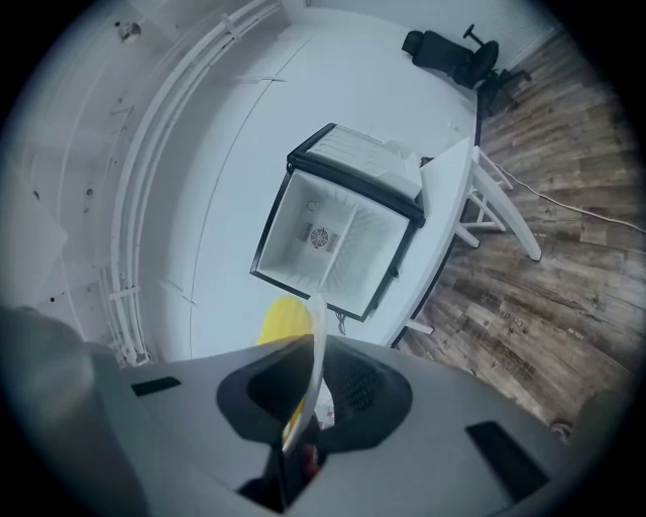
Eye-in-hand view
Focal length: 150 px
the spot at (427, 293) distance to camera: 111 cm
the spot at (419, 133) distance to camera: 93 cm
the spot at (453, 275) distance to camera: 94 cm
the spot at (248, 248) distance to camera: 117 cm
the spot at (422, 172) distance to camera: 55 cm
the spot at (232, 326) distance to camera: 130 cm
